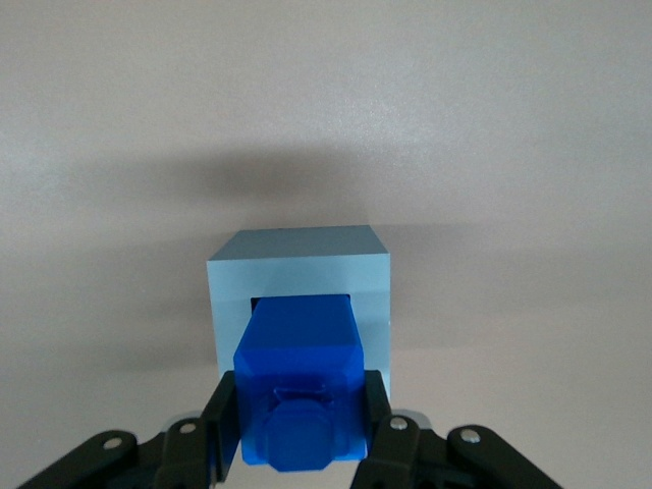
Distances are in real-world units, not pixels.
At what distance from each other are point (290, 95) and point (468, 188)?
0.132 metres

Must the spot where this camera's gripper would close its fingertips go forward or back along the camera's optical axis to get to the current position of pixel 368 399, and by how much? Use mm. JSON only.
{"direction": "back", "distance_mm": 31}

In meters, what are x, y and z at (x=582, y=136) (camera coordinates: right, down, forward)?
(0.167, -0.073, 0.259)

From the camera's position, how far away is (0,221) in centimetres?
26.2

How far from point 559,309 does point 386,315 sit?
166 millimetres

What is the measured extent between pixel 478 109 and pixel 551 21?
0.222ft

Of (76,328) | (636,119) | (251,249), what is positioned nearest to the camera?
(251,249)

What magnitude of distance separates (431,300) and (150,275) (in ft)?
0.654

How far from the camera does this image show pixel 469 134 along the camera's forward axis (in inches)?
10.12

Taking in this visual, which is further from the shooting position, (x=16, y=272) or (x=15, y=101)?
(x=16, y=272)

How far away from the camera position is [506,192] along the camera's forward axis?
10.47 inches

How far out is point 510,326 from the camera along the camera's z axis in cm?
28.8

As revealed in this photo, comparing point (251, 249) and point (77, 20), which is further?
point (77, 20)

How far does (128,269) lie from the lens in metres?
0.272

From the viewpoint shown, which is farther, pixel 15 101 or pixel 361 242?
pixel 15 101

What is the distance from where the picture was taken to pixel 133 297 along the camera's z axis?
27.7 cm

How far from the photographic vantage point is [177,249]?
0.270 m

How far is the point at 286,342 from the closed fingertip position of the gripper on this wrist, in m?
0.020

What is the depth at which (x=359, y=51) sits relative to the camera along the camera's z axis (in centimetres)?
24.4

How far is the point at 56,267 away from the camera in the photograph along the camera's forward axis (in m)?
0.270

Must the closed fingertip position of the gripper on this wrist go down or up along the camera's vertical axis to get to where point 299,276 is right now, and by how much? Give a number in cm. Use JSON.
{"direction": "up", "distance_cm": 3.8}

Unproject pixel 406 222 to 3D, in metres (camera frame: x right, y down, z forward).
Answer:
(0.052, -0.015, 0.269)

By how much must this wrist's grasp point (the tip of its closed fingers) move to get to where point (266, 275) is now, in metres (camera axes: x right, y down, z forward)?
(-0.022, -0.038, 0.037)

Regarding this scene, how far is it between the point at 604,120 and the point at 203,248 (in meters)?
0.282

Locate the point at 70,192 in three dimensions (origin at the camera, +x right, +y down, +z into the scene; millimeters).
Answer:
(-173, -35, 259)

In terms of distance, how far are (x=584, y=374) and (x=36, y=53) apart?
0.438 metres

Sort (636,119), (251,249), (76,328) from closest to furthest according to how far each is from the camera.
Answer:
1. (251,249)
2. (636,119)
3. (76,328)
